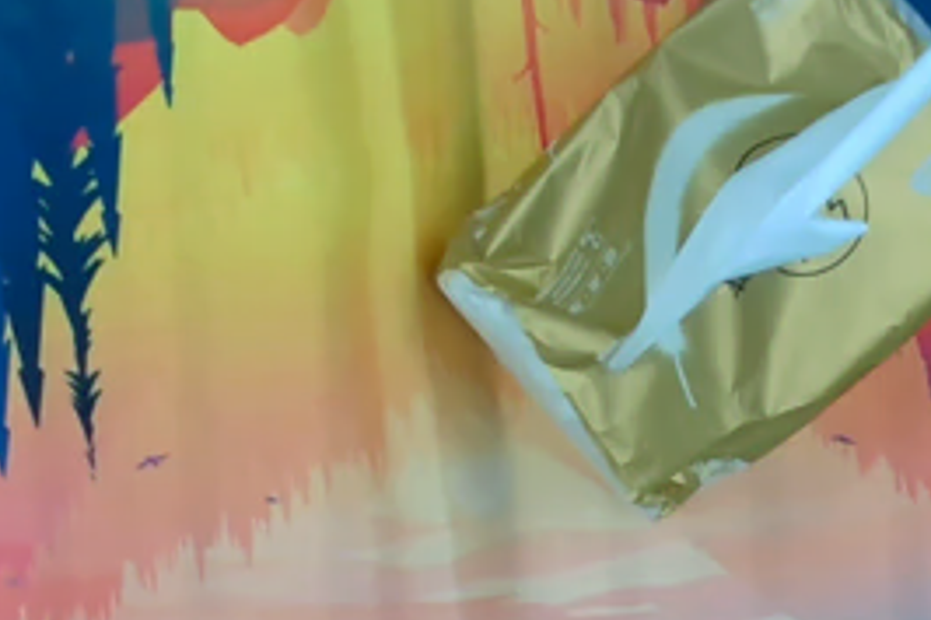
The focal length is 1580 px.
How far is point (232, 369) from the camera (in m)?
0.436
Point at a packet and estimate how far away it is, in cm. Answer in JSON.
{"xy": [764, 208], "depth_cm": 35.5}
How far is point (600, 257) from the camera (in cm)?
39.8
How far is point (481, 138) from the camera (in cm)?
43.6
